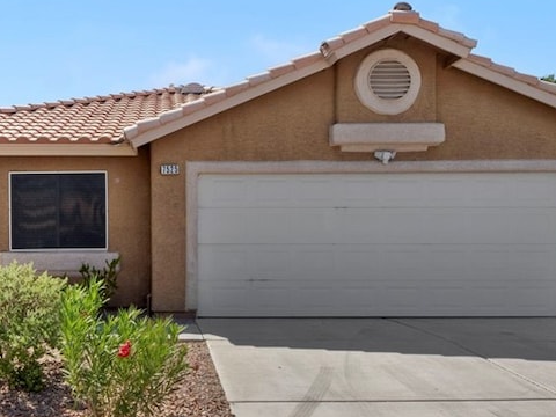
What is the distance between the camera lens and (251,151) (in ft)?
36.5

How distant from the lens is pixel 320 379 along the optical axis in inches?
287

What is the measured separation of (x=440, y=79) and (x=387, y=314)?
12.8 ft

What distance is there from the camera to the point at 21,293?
6.42m

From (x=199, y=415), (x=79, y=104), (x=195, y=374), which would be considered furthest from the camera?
(x=79, y=104)

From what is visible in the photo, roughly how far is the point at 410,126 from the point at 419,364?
14.2 ft

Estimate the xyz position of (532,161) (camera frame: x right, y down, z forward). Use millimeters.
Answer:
(4103, -780, 11645)

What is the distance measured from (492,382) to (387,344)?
1.98m

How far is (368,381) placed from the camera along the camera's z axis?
7249mm

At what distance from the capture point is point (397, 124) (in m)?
11.1

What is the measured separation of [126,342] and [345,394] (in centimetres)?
256

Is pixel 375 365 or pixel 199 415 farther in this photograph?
pixel 375 365

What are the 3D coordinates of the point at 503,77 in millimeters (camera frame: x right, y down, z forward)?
(3556, -2104, 11283)

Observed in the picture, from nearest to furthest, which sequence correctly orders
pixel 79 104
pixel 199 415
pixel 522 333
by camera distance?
pixel 199 415 → pixel 522 333 → pixel 79 104

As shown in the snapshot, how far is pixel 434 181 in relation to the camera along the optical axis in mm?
11593

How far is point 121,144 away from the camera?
1109 centimetres

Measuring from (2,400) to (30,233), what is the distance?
5.88 metres

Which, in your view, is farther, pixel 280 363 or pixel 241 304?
pixel 241 304

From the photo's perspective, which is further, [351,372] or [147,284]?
[147,284]

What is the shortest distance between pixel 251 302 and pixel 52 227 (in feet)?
11.6

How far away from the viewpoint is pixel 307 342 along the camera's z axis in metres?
9.23

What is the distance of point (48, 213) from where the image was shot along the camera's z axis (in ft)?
37.1

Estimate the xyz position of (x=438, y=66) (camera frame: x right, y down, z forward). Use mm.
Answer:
(2568, -2302, 11364)
